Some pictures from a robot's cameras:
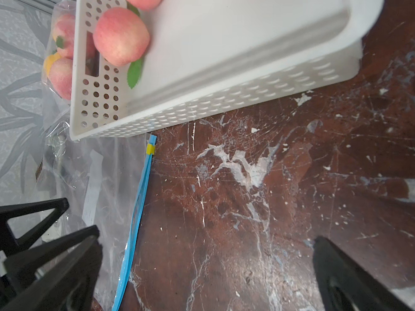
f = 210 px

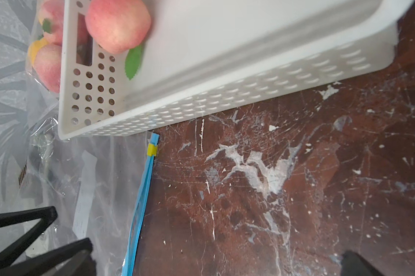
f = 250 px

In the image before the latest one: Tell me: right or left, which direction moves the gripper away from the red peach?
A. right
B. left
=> A.
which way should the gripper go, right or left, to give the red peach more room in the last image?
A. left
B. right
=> B.
